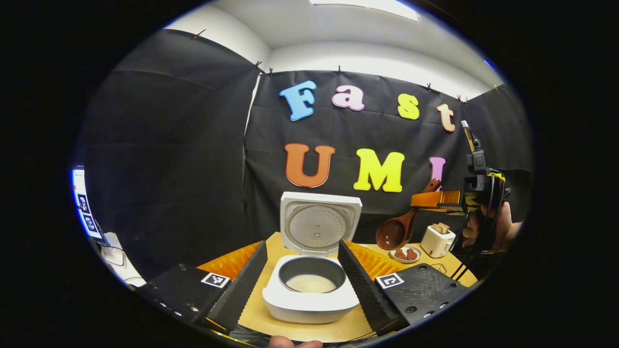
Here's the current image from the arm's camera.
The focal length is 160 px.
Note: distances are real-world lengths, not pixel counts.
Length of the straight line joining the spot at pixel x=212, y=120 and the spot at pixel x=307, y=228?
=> 78.8 cm
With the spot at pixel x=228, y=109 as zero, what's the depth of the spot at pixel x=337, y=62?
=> 14.9 cm
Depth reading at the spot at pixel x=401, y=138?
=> 87.5 cm
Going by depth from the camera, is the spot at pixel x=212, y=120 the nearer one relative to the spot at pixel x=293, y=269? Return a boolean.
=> False
